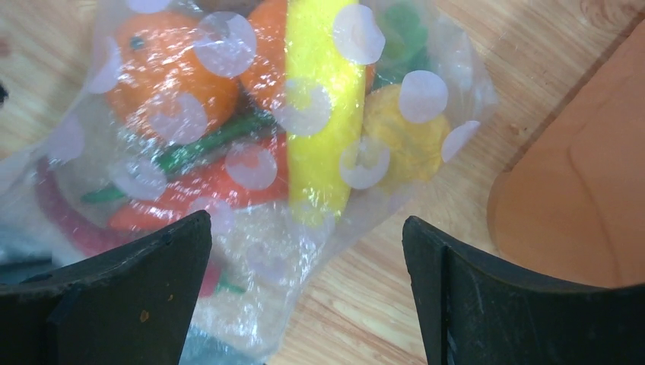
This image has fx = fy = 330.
Between point (62, 294) and point (617, 20), the one lying at greater depth is point (617, 20).
Point (161, 273) lies at roughly 10.2 cm from the camera.
The distance from the camera to point (89, 294) is 7.1 cm.
Looking through the camera, point (214, 227) is about 17.6 cm away.
Looking through the camera, point (305, 18) is about 13.5 cm away.
The distance of point (161, 273) from point (179, 150) is about 7.1 cm.
Point (617, 20) and point (89, 294) are 33.9 cm apart.
